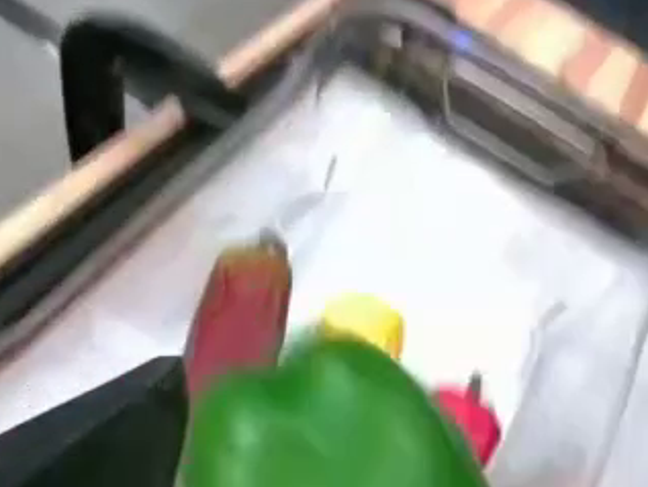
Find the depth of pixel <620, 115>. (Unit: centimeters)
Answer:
41.1cm
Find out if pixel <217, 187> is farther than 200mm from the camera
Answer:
Yes
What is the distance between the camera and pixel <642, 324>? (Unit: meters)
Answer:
0.335m
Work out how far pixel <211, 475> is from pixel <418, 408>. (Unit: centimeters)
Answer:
5.7cm
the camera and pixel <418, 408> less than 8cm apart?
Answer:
No
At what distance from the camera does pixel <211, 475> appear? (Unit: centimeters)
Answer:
16.6cm
